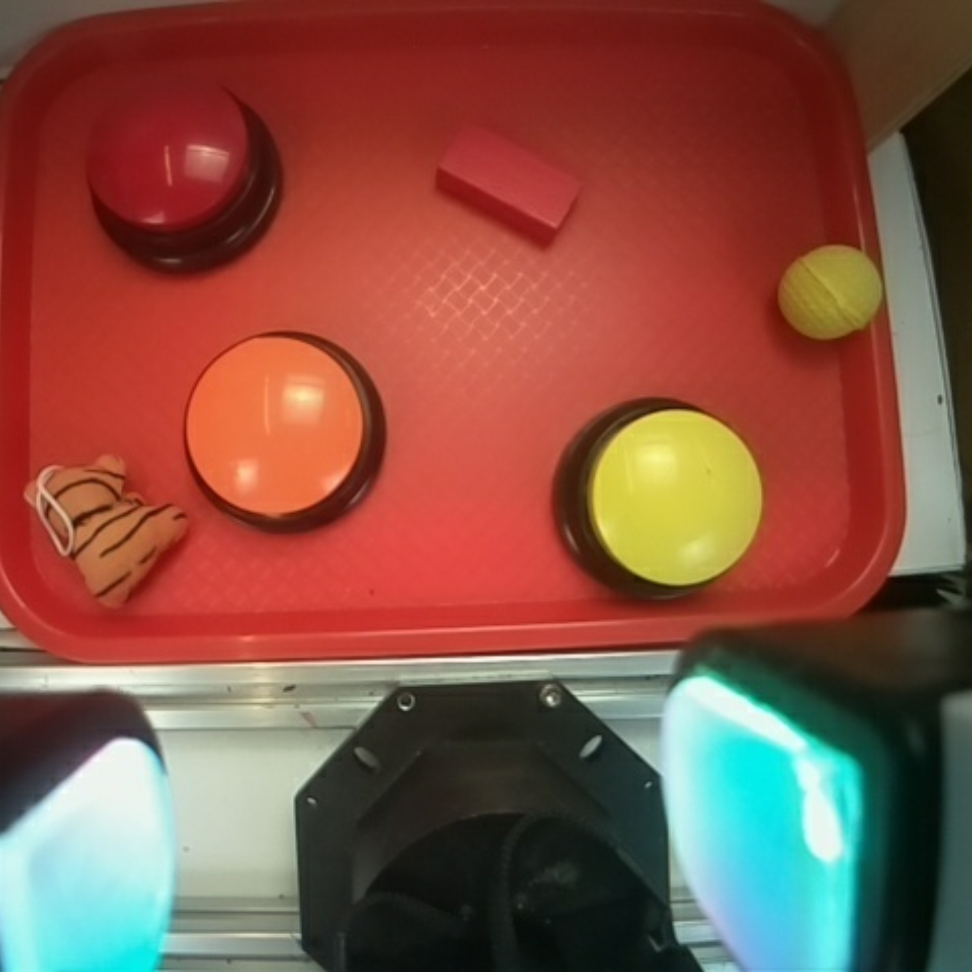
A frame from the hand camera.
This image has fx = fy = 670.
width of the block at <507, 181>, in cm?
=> 3.2 centimeters
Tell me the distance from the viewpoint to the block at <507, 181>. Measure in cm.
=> 29.3 centimeters
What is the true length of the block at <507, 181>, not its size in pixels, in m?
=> 0.061 meters
